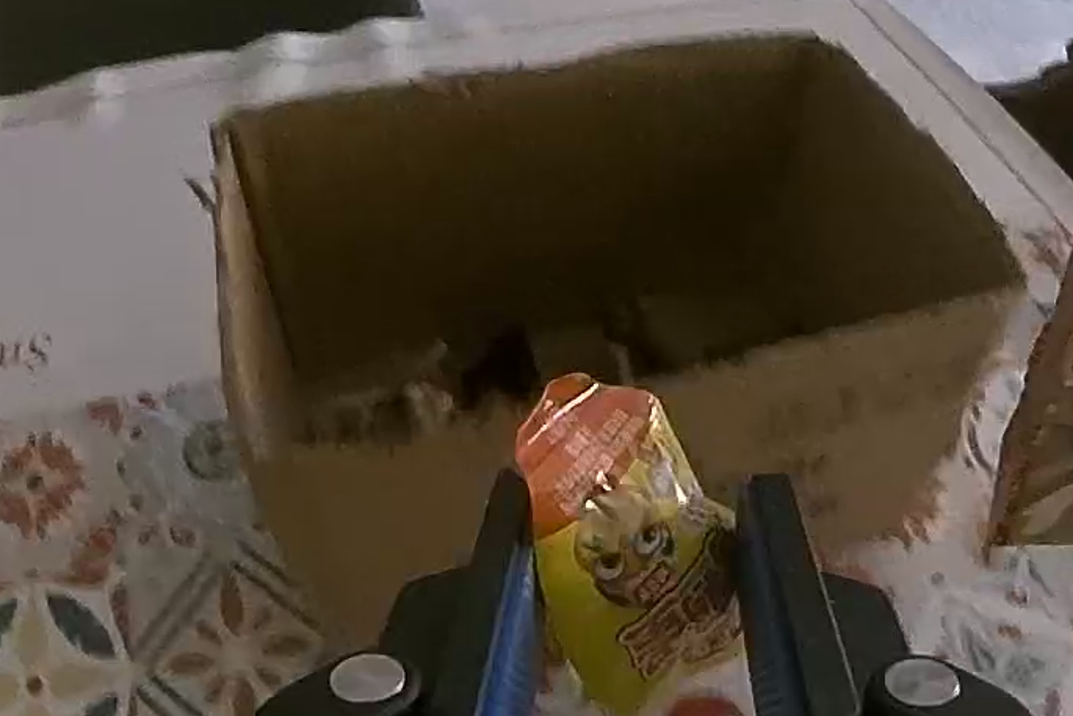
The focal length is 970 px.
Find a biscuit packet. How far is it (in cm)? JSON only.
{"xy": [632, 539], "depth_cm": 11.1}
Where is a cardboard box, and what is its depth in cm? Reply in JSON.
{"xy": [735, 193], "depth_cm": 40.3}
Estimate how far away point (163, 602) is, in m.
0.33
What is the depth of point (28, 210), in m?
0.48
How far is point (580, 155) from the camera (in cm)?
36.1
